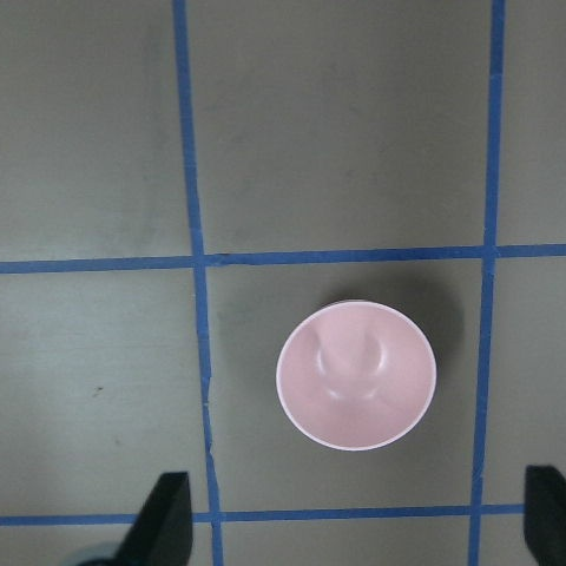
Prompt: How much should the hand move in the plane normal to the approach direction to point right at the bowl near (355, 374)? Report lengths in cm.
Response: right by 2.1 cm / down by 5.0 cm

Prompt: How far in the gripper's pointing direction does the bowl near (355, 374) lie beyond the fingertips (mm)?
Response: 303 mm

